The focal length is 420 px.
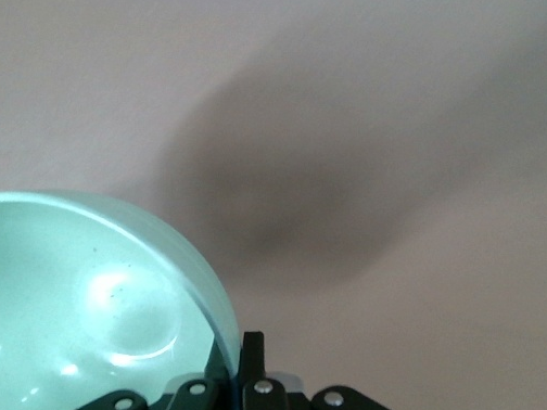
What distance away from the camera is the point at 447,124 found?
229 mm

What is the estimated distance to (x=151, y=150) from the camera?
0.249m

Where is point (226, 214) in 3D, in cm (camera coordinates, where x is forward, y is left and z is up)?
(25.9, 2.9, -0.6)

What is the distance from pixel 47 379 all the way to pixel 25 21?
0.188 m

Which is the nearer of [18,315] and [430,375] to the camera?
[18,315]

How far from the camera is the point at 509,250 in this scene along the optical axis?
0.252m

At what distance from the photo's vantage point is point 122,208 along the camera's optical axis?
14.4cm

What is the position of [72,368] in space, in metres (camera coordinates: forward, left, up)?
(0.183, 0.089, -0.072)

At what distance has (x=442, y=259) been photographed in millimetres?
258

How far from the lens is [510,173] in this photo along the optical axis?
23.6 cm

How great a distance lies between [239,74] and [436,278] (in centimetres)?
17.2

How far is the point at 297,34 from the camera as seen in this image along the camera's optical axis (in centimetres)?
21.9

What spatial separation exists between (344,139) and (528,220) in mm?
118

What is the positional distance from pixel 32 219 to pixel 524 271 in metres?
0.266

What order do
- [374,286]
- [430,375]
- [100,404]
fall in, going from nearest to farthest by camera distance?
[100,404]
[374,286]
[430,375]

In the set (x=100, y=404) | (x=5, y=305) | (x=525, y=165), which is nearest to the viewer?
(x=100, y=404)

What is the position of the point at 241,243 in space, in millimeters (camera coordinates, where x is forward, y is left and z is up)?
(266, 20, -24)

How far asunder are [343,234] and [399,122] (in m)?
0.074

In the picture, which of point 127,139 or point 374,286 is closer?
point 127,139

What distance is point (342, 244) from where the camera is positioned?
260mm

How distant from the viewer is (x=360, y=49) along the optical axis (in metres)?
0.220

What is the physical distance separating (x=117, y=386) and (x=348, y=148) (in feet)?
0.551

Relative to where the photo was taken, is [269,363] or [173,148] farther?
[269,363]
